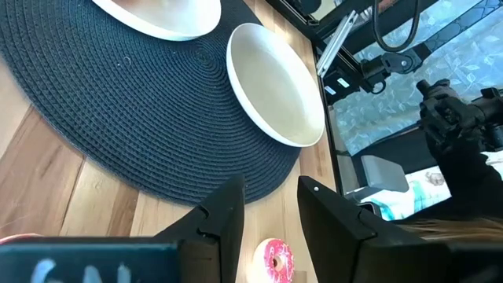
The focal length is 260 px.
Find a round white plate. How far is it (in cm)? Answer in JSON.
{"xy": [275, 87], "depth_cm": 40.7}
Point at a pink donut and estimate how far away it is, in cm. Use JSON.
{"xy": [273, 255], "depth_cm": 26.0}
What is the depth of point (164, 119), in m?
0.250
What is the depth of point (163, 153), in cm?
23.4
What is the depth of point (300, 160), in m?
0.391
